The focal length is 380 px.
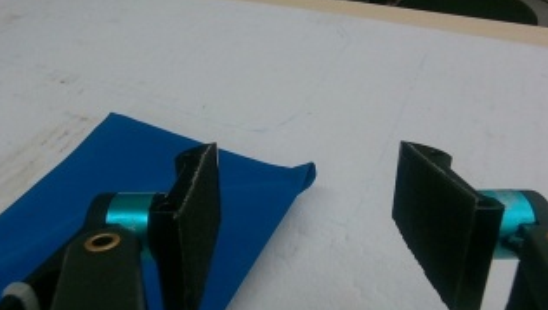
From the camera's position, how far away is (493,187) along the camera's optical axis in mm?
228

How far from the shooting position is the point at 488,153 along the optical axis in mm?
249

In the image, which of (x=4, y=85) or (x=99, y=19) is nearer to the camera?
(x=4, y=85)

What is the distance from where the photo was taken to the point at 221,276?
0.638 ft

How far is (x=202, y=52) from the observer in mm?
375

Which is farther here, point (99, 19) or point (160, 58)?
point (99, 19)

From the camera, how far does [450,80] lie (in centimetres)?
30.9

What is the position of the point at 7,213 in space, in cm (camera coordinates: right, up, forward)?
(-17.2, -3.8, 23.9)

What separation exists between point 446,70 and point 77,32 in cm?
39.5

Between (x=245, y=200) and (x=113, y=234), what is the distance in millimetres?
153

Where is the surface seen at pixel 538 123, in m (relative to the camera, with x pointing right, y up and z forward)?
(0.185, 0.022, 0.265)

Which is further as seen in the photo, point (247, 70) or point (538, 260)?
point (247, 70)

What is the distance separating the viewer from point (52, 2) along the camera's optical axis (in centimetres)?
51.2

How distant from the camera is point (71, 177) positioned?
0.839ft

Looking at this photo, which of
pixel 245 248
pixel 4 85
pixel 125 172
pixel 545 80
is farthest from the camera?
pixel 4 85

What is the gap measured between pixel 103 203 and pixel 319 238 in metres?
0.148

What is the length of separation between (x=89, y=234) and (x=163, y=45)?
0.354 m

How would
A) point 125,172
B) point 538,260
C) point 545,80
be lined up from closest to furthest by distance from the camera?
point 538,260 → point 125,172 → point 545,80

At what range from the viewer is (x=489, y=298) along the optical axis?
180 mm

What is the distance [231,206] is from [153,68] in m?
0.201

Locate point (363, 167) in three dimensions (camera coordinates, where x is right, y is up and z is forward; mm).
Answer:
(59, -8, 248)

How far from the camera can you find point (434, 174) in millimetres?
90

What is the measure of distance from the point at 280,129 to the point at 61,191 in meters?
0.156
